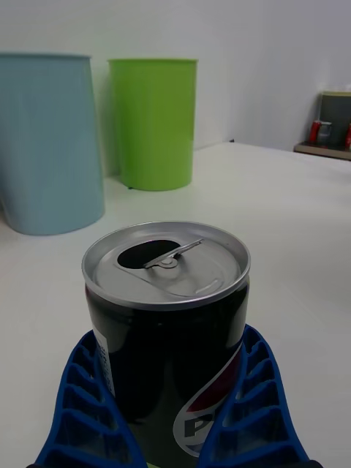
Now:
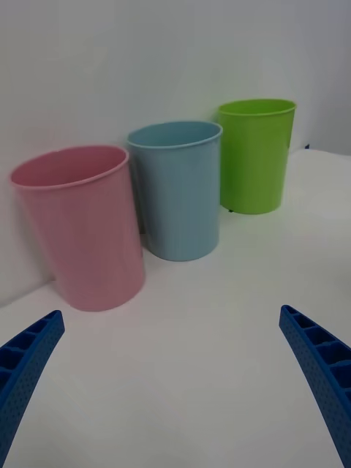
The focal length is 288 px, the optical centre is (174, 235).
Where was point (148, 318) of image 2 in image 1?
out of view
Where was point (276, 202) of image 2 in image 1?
[182, 178]
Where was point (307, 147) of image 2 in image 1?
[231, 141]
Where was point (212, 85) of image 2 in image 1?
[105, 33]
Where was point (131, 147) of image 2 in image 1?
out of view
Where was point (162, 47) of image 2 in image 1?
out of view
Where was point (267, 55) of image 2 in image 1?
[176, 20]
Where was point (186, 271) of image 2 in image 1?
[44, 245]
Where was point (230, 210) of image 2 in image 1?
[129, 188]
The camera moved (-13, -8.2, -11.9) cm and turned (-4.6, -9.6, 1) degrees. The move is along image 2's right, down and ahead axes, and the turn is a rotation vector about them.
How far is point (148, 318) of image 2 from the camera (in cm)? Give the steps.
Same point in image 1: out of view, so can't triangulate
Depth by eye ~ 44.9 cm
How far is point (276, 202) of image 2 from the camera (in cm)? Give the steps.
Same point in image 1: (182, 178)
Lens distortion: small
Corrected for the turn = (182, 178) rotated by (4.6, 9.6, -1) degrees = (230, 152)
Disparity in y = 152 - 202 = -50 px
Pixels from centre = 152 - 235 = -83 px
Depth = (focal length * move down - pixels from centre * move ahead) / disparity = (288 * (-8.2) - (-83) * (-11.9)) / (-50) = (-2361.6 - 987.7) / (-50) = -3349.3 / (-50) = 67.0 cm
